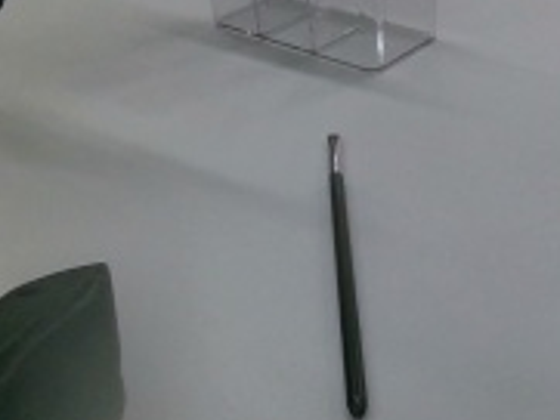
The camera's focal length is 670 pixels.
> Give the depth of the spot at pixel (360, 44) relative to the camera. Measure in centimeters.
34.0 cm
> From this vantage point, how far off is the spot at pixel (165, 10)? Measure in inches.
17.7 in
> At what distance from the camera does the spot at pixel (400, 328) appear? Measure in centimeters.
20.3 cm
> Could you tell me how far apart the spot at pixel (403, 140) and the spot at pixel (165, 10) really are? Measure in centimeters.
22.4 cm
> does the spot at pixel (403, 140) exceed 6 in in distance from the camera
yes
